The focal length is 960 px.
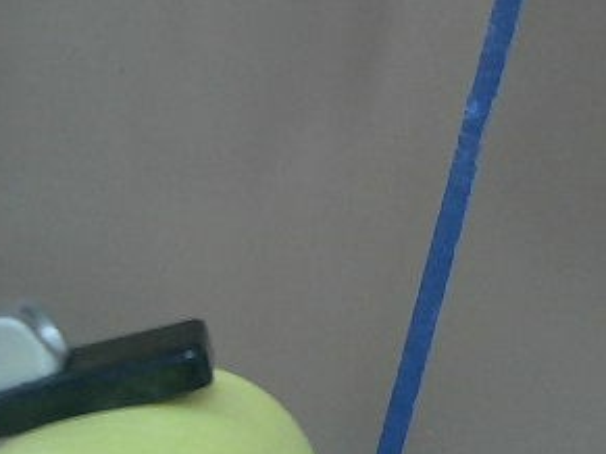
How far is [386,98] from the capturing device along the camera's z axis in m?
0.360

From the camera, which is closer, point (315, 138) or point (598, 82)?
point (598, 82)

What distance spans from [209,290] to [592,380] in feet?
0.525

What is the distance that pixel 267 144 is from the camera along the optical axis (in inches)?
15.22

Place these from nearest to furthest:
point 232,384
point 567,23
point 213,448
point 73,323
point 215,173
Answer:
point 213,448
point 232,384
point 567,23
point 215,173
point 73,323

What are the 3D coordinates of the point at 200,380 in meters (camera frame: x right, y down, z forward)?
(-0.017, 0.026, 0.166)

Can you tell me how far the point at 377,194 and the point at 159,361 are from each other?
216mm

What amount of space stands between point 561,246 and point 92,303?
0.217 m

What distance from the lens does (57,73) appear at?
0.426m

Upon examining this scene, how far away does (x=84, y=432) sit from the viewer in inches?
6.12

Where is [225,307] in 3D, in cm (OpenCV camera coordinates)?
(-3.3, 3.4, 41.4)

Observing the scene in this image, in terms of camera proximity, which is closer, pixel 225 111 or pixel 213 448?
pixel 213 448

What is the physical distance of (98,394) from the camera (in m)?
0.165

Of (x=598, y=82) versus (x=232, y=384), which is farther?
(x=598, y=82)

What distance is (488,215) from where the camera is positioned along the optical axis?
1.158 ft

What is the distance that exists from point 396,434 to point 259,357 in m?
0.065

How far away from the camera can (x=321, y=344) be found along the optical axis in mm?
397

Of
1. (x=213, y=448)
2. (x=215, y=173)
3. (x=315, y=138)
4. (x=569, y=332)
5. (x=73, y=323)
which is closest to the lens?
(x=213, y=448)

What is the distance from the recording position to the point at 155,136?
410 millimetres

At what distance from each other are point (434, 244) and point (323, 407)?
8.8 centimetres

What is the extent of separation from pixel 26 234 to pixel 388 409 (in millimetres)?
191

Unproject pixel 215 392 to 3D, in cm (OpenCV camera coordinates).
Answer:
(-1.6, 3.0, 17.8)

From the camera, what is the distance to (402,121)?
359mm
